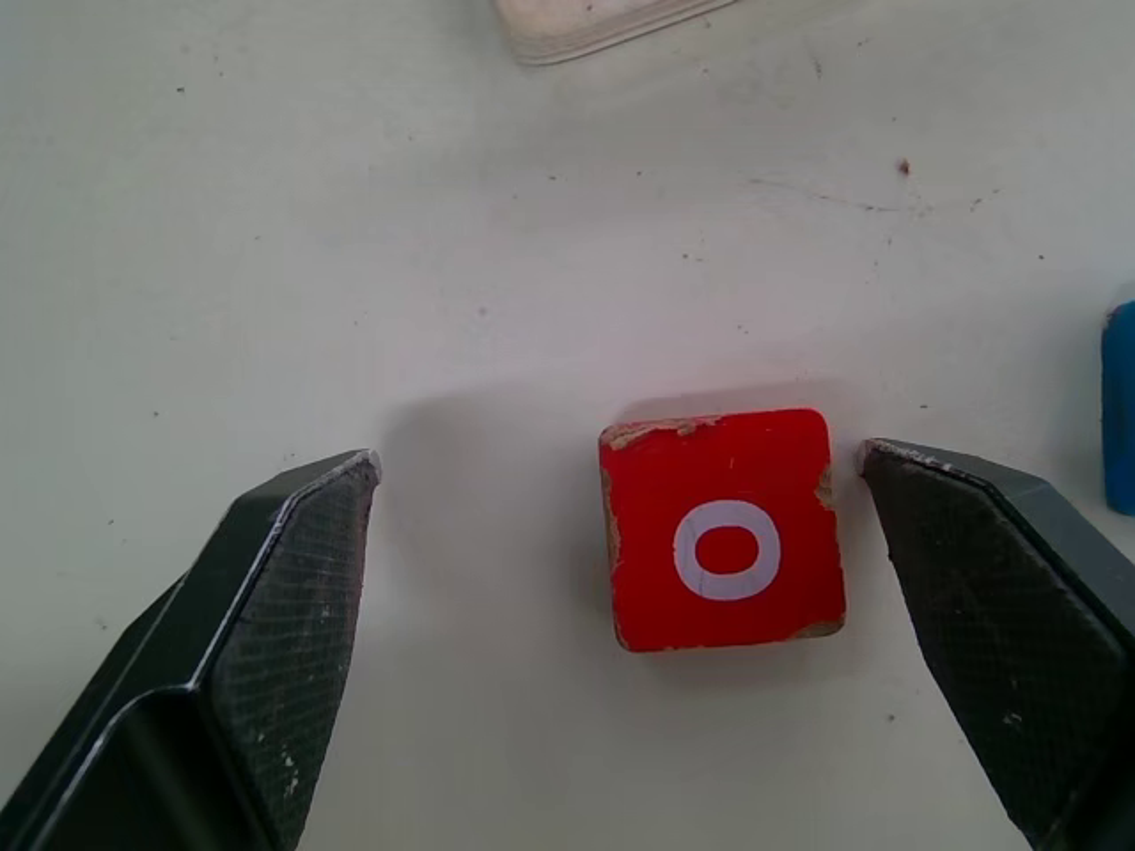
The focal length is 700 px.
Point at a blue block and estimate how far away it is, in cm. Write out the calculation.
Position in the image: (1118, 353)
Endpoints: (1118, 309), (1118, 511)
Size in the image = 511 - 309 = 202 px
Real size: about 3.0 cm
Depth = focal length * real size / size in the image = 700 * 3.0 / 202 = 10.4 cm
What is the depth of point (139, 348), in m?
0.116
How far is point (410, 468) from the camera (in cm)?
11.1
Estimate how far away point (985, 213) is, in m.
0.104
